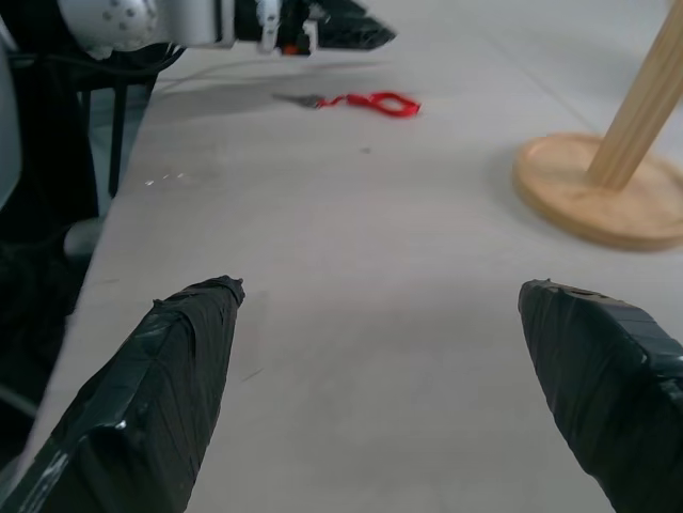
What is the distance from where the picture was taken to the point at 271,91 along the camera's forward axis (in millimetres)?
388

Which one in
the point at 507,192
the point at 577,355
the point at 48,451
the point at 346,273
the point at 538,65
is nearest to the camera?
the point at 48,451

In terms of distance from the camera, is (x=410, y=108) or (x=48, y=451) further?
(x=410, y=108)

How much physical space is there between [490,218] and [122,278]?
225mm

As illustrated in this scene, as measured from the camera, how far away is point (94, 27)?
0.296 m

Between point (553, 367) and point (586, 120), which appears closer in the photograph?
point (553, 367)

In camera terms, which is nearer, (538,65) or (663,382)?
(663,382)

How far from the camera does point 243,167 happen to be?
30.5 centimetres

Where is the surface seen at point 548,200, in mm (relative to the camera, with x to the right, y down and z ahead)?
(138, -37, 272)

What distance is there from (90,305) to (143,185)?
0.104 metres

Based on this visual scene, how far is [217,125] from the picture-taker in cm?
34.5

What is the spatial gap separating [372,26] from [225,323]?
1.205 feet

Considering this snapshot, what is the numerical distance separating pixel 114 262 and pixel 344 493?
0.177 meters

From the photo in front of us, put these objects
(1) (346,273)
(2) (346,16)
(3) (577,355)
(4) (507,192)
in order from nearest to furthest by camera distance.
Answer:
(3) (577,355), (1) (346,273), (4) (507,192), (2) (346,16)

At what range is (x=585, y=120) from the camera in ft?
1.217

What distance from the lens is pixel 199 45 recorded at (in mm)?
331

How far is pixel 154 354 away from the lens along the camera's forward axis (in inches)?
2.50

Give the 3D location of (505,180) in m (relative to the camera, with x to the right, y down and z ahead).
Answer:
(0.123, -0.056, 0.304)

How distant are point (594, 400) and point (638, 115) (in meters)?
0.256

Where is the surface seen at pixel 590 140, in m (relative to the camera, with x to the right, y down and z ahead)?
(0.198, -0.090, 0.323)

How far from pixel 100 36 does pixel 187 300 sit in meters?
0.315

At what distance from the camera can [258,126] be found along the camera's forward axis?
34.4 centimetres

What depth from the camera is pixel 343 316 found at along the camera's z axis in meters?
0.213
